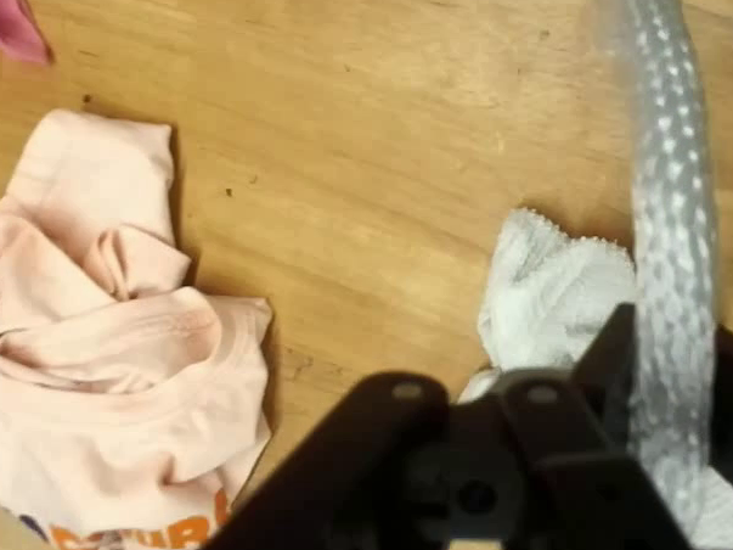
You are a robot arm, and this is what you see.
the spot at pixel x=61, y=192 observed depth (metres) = 0.51
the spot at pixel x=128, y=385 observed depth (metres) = 0.48
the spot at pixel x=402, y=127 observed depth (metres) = 0.45
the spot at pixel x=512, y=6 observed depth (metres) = 0.41
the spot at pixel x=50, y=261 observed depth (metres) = 0.50
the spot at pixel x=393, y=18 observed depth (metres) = 0.44
